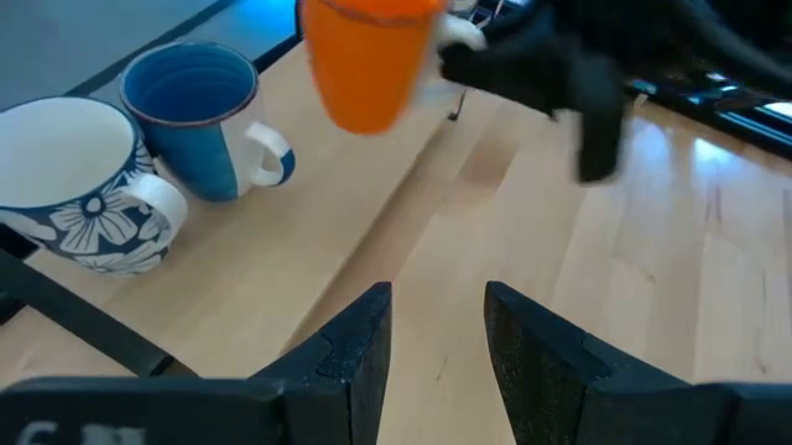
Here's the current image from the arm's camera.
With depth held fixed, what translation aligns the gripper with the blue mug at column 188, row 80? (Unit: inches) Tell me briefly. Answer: Roughly 6.7 inches to the left and 2.2 inches up.
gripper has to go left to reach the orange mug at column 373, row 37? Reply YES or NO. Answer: YES
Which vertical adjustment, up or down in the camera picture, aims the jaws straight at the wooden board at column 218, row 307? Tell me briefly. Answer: Down, toward the wooden board at column 218, row 307.
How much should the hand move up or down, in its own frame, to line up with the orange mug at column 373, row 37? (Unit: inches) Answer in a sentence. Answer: The TCP, moving up or down in the end effector's frame to center on the orange mug at column 373, row 37, needs to go 3.1 inches up.
